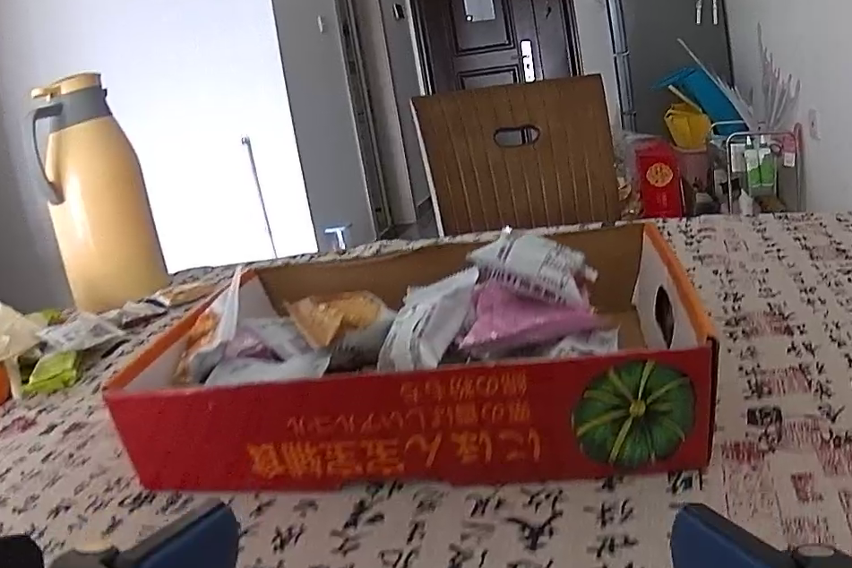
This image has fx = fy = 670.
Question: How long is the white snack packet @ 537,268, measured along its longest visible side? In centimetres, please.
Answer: 5.3 cm.

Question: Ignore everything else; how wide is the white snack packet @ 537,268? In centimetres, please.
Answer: 3.1 cm.

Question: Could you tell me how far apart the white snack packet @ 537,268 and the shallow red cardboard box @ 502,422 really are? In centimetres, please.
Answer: 8.1 cm.

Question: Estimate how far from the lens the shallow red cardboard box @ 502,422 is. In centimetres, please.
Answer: 30.4 cm.

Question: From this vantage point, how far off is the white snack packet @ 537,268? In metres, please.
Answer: 0.331 m.

